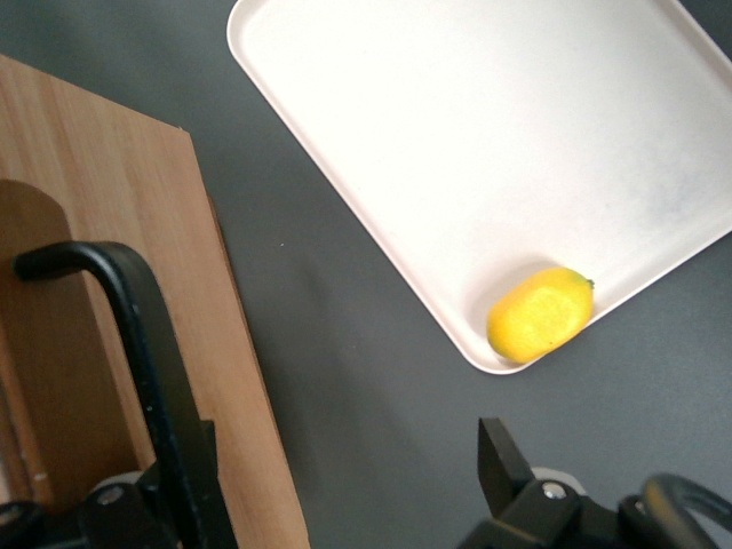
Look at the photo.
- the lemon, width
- 50 millimeters
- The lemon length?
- 81 millimeters
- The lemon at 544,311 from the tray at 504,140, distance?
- 135 millimeters
